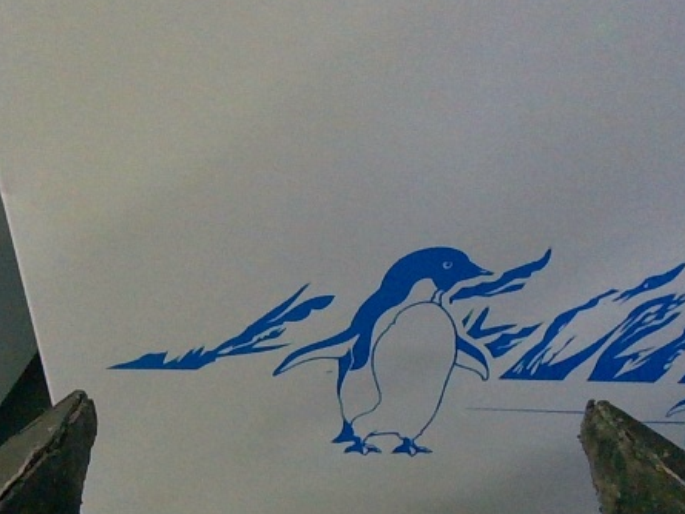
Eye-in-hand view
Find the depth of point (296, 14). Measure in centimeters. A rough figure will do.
22 cm
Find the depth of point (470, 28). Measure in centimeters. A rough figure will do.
23 cm
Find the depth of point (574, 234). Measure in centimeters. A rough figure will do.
26 cm
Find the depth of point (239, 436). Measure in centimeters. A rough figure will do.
29 cm
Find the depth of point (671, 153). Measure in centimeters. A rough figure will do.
25 cm
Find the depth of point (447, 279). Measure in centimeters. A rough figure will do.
27 cm
